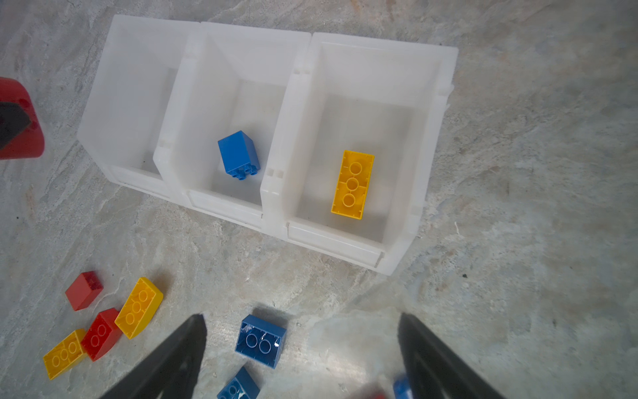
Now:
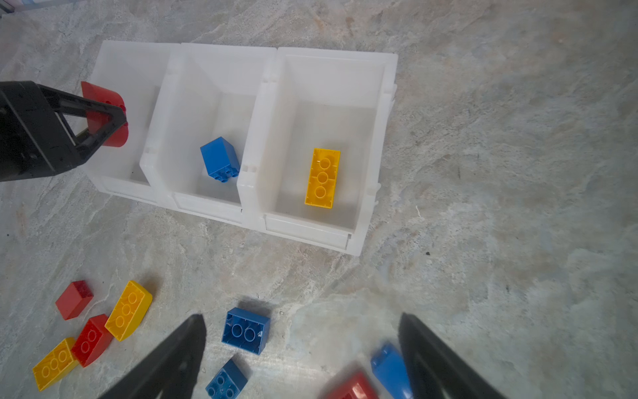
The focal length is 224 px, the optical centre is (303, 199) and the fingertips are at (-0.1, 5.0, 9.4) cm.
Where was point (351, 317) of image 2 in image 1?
[374, 336]
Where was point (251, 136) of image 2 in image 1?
[278, 135]
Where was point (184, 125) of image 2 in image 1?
[202, 116]
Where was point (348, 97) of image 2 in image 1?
[386, 94]
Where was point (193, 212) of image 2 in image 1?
[208, 212]
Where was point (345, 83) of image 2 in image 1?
[387, 79]
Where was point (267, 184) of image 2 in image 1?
[291, 189]
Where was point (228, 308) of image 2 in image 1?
[242, 314]
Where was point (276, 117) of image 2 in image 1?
[308, 115]
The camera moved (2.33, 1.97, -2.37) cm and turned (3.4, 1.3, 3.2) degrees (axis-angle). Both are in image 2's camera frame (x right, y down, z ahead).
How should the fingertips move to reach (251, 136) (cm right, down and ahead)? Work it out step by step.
Match in image 1: (278, 135)
Lens distortion: small
Without the rotation = (278, 135) rotated by (-3.4, -1.3, -3.2) degrees = (270, 151)
Disparity in x = 270 − 251 = 19 px
Pixels from centre = 270 − 303 = -33 px
Depth = (focal length × move right − pixels from centre × move ahead) / disparity = (224 × 2.33 − (-33) × (-2.37)) / 19 = (521.92 − 78.21) / 19 = 443.71 / 19 = 23.4 cm
Right of the camera ≈ -5.3 cm
Down from the camera ≈ -6.2 cm
From the fingertips = (right, down, depth) − fingertips = (-5.3, -6.2, 23.4) − (-0.1, 5.0, 9.4) = (-5.2, -11.2, 14.0) cm
Between the fingers? no
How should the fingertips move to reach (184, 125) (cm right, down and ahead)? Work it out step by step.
Match in image 1: (202, 116)
Lens distortion: small
Without the rotation = (202, 116) rotated by (-3.4, -1.3, -3.2) degrees = (194, 136)
Disparity in y = 136 − 125 = 11 px
Pixels from centre = 136 − 199 = -63 px
Depth = (focal length × move down − pixels from centre × move ahead) / disparity = (224 × 1.97 − (-63) × (-2.37)) / 11 = (441.28 − 149.31) / 11 = 291.97 / 11 = 26.5 cm
Right of the camera ≈ -13.9 cm
Down from the camera ≈ -8.3 cm
From the fingertips = (right, down, depth) − fingertips = (-13.9, -8.3, 26.5) − (-0.1, 5.0, 9.4) = (-13.8, -13.3, 17.1) cm
Between the fingers? no
